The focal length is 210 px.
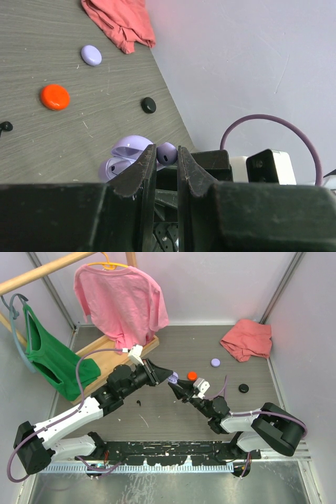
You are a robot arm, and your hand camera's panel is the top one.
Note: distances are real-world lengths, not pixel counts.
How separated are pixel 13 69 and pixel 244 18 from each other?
0.598 meters

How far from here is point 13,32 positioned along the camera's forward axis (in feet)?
1.208

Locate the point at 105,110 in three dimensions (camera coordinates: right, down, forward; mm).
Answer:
(-145, -38, 478)

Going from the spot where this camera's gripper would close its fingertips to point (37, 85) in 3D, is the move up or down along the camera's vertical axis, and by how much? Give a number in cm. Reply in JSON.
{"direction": "up", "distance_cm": 9.2}

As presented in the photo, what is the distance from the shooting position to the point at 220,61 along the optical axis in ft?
2.212

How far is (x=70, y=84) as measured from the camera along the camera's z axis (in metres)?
0.426

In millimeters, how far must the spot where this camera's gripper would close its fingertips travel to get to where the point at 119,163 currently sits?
41

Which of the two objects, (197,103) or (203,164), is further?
(197,103)

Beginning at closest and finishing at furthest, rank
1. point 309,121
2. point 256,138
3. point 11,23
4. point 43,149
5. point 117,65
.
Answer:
point 43,149 < point 11,23 < point 117,65 < point 309,121 < point 256,138

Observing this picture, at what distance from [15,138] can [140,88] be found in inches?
13.88

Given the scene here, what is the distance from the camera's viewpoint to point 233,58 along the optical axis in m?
0.652

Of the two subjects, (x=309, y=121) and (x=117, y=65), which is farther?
(x=309, y=121)

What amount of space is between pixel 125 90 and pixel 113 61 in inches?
3.33

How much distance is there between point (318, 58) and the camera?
1.804 feet

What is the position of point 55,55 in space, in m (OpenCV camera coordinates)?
(-0.232, -0.148, 0.420)

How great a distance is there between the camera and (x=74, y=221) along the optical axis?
31 mm

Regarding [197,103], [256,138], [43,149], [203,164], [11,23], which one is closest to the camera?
[203,164]

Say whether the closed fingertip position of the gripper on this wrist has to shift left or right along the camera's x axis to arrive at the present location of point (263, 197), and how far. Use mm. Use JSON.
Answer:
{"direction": "right", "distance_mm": 18}

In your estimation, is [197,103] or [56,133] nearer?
[56,133]

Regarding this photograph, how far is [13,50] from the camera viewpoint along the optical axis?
358mm

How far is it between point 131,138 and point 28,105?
11.00 inches

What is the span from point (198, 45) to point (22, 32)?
49.9cm

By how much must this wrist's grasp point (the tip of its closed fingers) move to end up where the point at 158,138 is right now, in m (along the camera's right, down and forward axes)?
(-0.026, 0.018, 0.450)

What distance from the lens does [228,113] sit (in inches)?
27.91

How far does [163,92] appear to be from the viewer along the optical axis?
705mm

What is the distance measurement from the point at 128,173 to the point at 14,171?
0.991 feet

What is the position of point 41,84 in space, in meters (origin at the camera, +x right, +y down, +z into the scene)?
(-0.234, -0.078, 0.378)
